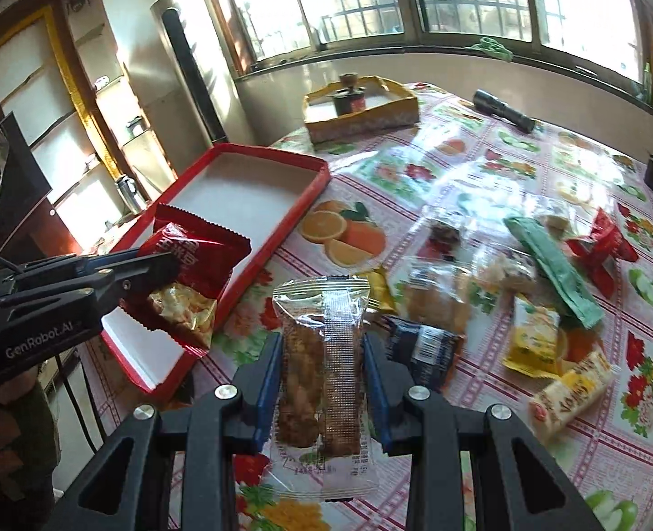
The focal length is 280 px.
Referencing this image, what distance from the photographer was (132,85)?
4.130 feet

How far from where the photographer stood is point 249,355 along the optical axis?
0.22 meters

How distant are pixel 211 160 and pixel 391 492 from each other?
0.44 metres

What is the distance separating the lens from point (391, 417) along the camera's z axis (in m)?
0.07

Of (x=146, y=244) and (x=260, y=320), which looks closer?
(x=146, y=244)

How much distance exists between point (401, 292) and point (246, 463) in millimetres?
187

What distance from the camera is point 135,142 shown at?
1.49m

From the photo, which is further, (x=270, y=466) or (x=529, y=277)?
(x=529, y=277)

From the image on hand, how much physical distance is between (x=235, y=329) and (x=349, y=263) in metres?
0.12

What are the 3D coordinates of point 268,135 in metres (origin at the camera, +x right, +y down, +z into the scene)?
(-0.451, -1.017, 1.993)

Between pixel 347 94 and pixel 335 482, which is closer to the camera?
pixel 335 482

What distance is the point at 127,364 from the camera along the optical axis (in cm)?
19.8

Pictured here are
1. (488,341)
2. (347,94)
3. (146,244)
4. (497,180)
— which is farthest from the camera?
(347,94)

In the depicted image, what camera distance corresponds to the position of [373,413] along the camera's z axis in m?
0.08

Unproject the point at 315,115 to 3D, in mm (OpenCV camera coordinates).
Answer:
(-22, -316, 530)

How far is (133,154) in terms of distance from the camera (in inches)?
59.82

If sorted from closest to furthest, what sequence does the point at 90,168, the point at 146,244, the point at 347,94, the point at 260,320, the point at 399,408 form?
the point at 399,408 → the point at 146,244 → the point at 260,320 → the point at 347,94 → the point at 90,168

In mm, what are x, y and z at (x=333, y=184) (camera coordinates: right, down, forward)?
(9, -96, 320)

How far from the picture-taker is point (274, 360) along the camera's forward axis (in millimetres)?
96

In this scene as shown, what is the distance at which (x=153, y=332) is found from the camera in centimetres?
23.3

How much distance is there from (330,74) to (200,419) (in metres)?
1.70

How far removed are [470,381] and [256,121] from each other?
2239 mm

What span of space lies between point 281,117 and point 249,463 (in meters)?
2.04
